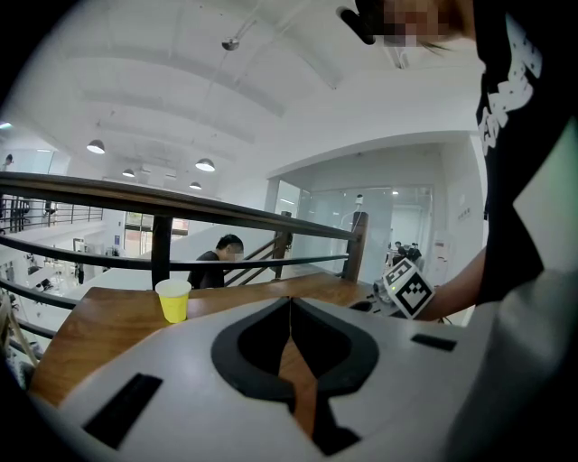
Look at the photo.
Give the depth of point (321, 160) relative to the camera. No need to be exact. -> 7 ft.
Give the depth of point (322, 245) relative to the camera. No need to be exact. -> 12 ft.
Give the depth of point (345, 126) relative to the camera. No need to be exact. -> 5 ft.
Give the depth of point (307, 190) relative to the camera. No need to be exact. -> 14 ft.
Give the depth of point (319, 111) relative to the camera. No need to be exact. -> 6 ft.
